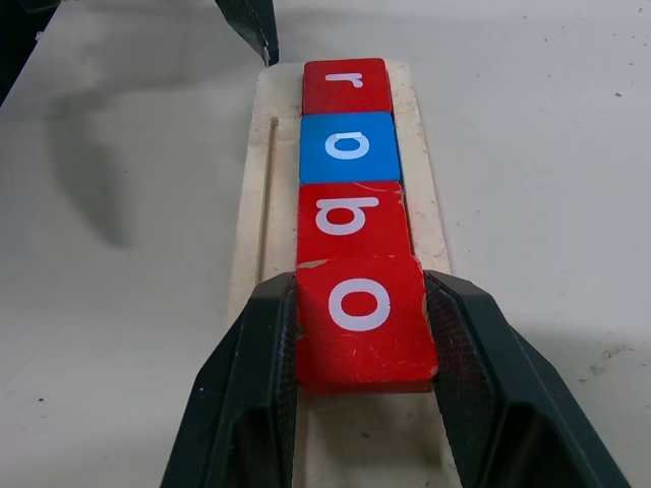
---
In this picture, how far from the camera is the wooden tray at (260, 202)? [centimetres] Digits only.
12.6

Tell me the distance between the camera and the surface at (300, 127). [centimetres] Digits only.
13.7

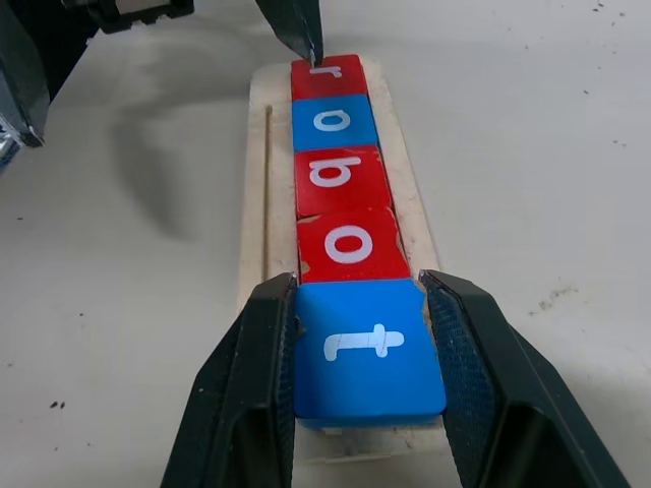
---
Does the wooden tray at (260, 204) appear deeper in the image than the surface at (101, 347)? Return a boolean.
True

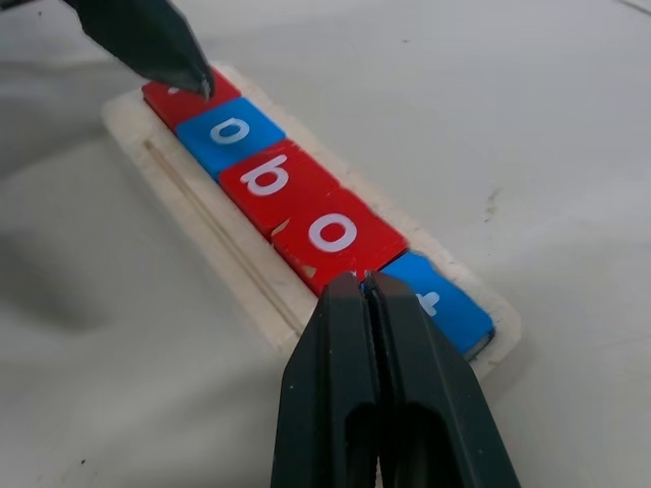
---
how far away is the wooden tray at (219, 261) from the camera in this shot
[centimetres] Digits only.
12.6

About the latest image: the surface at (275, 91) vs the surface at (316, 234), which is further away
surface at (275, 91)

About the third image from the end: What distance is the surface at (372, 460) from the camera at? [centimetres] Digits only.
8.9

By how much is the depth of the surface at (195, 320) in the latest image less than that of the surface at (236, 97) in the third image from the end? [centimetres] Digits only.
4.1

